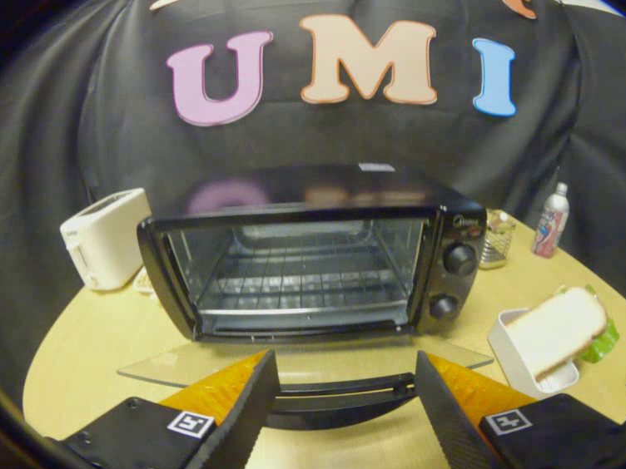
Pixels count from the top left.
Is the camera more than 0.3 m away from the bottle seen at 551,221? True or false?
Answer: true
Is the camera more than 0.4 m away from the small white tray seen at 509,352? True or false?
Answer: false
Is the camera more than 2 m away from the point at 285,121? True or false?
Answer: false
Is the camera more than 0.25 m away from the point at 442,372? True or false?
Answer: false
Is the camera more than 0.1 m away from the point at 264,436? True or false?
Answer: true
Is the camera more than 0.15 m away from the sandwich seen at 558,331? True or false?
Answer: true
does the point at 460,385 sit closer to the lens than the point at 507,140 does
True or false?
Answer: true
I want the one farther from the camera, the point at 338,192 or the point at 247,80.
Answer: the point at 247,80
